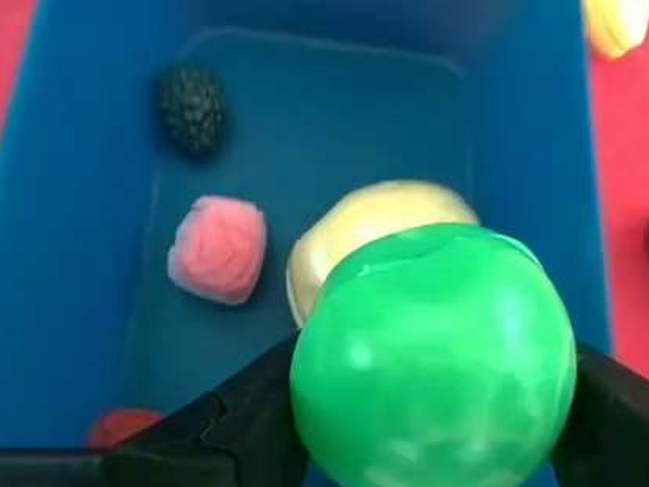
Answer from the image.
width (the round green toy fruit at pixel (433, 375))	4.9 centimeters
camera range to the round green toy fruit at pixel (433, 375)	7.1 centimeters
